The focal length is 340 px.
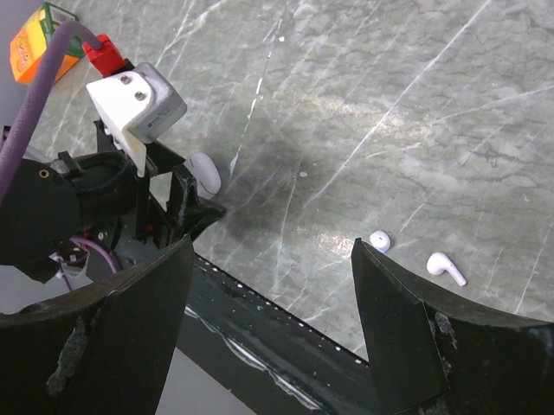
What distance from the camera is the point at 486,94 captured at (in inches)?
10.13

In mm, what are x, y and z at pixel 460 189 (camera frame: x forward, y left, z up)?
(265, -139, 12)

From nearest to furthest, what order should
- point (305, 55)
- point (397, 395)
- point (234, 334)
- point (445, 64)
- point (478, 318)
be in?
point (478, 318) → point (397, 395) → point (445, 64) → point (305, 55) → point (234, 334)

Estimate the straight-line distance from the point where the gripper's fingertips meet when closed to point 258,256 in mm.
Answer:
214

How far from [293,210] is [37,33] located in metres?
0.487

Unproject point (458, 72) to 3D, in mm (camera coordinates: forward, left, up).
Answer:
(267, -138, 106)

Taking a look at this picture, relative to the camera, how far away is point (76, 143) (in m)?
0.533

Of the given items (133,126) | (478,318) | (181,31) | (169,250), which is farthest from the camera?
(181,31)

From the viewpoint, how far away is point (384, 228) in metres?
0.294

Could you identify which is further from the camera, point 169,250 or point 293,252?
point 293,252

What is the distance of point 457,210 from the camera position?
0.874 ft

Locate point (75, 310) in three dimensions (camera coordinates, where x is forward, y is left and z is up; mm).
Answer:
(72, 44, -22)

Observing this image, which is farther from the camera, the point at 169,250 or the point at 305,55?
the point at 305,55

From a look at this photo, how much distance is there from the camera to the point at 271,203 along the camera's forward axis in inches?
13.85

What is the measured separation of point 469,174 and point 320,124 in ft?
0.448

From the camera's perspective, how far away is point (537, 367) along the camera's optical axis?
1.73 inches

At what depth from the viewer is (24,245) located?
177 mm

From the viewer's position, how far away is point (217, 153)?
1.272 ft

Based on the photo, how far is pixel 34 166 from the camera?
182mm

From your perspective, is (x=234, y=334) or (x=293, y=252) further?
(x=234, y=334)

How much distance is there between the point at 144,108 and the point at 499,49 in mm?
261

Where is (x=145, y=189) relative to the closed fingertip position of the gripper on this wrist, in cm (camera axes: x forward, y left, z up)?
(11.9, 10.3, 3.1)

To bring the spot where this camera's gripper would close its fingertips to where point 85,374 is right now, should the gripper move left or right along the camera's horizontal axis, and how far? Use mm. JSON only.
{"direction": "left", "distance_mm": 36}

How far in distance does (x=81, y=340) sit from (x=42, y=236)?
14.6cm

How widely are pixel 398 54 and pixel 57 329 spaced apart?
0.308 meters

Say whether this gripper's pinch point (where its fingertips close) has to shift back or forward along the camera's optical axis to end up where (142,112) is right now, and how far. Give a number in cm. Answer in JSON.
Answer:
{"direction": "forward", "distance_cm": 7.2}

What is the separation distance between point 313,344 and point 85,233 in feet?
1.211
